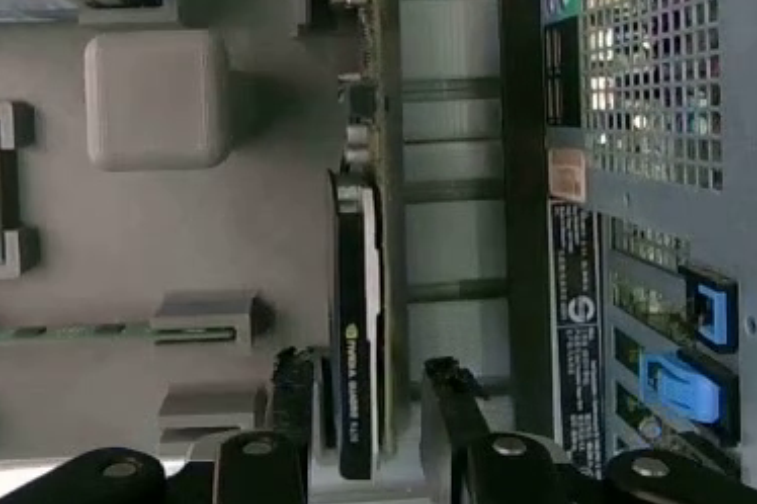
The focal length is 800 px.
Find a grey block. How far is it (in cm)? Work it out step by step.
Position in the image: (156, 84)
Edges: (88, 101), (229, 101)
Apparent size = 229 - 88 = 141 px
Physical size ~ 2.9 cm
Depth = focal length * physical size / apparent size = 800 * 2.9 / 141 = 16.5 cm
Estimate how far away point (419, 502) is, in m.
0.320
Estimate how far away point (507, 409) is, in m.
0.313
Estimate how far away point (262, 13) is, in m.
0.305
